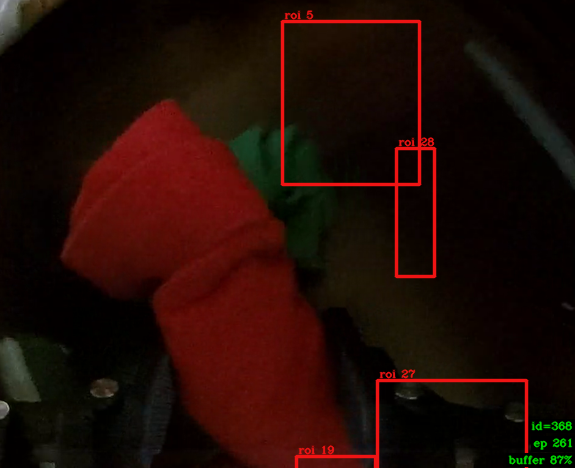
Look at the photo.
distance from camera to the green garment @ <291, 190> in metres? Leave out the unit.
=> 0.164
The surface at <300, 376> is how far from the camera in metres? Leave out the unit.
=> 0.091
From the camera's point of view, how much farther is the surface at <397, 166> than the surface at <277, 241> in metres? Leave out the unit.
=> 0.088
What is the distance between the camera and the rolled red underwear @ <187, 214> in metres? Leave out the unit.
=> 0.091
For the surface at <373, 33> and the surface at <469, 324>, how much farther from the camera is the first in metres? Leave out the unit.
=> 0.048
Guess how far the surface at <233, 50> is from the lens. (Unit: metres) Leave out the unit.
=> 0.214
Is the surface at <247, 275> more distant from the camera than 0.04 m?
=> yes
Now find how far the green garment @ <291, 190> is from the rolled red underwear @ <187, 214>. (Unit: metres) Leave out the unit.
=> 0.079
